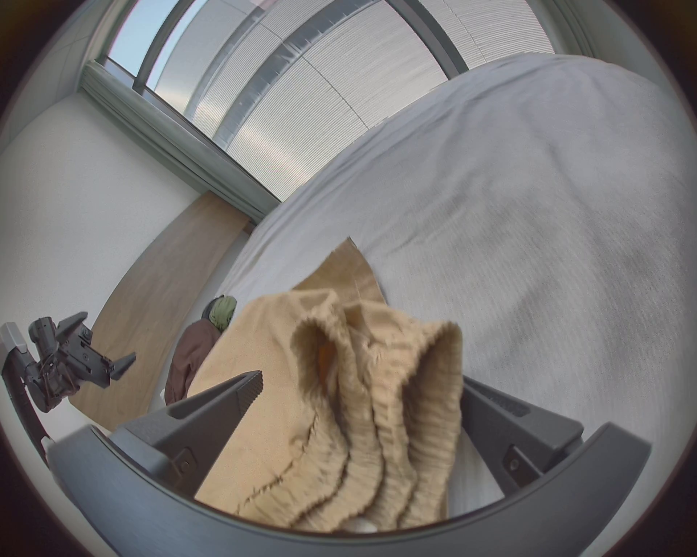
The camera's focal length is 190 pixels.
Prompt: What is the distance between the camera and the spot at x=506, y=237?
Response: 9.6 cm

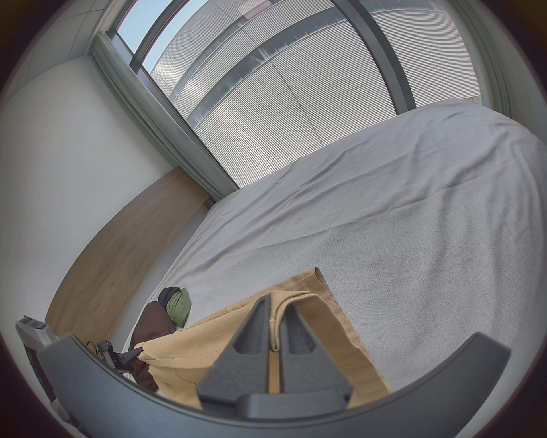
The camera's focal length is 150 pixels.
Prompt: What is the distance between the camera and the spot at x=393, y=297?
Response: 15.2 cm

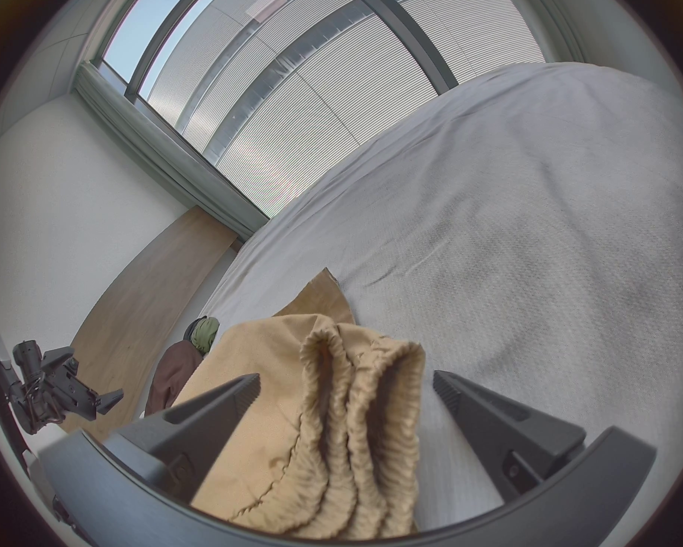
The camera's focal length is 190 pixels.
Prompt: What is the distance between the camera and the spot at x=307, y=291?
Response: 18.1 cm

